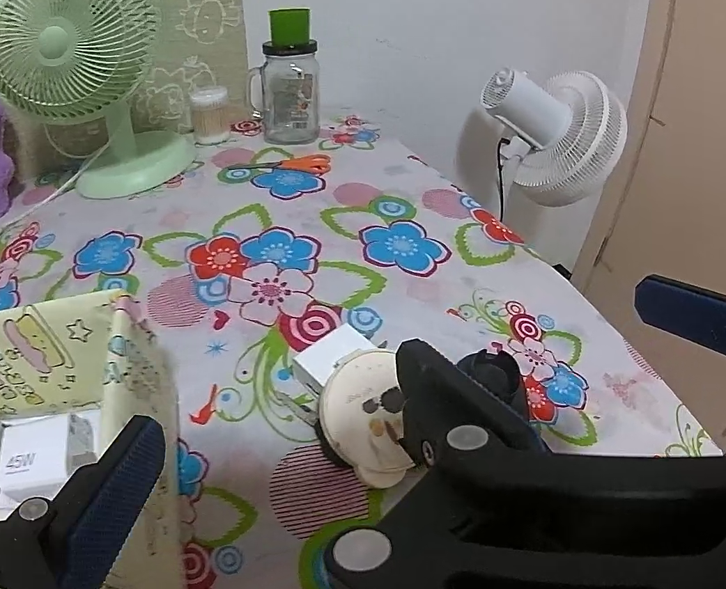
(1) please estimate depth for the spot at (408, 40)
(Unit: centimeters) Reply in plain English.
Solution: Seen from the camera, the spot at (408, 40) lies at a depth of 66.5 centimeters.
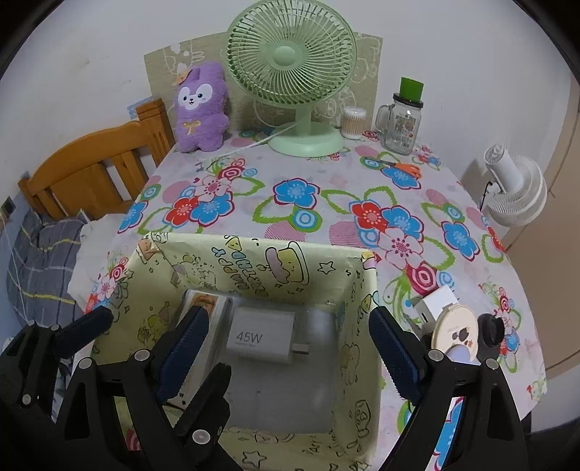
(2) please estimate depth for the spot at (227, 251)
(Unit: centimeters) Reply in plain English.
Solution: Seen from the camera, the spot at (227, 251) lies at a depth of 17.1 centimeters.
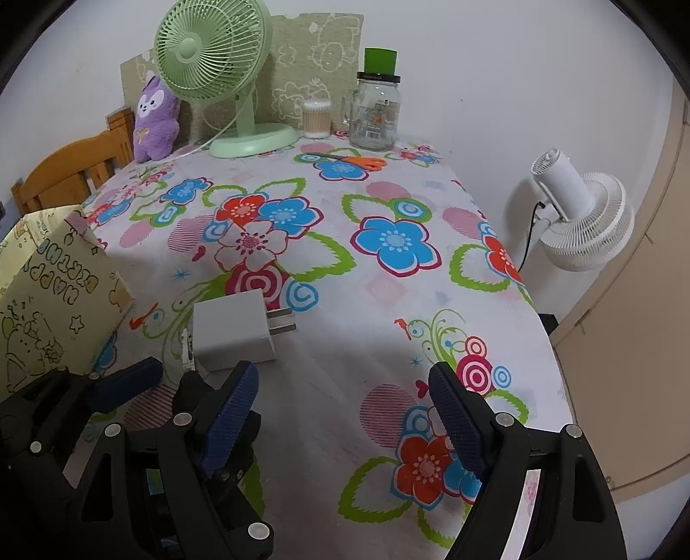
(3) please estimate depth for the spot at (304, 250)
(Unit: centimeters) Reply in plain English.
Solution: Seen from the camera, the spot at (304, 250) lies at a depth of 21.8 centimeters.
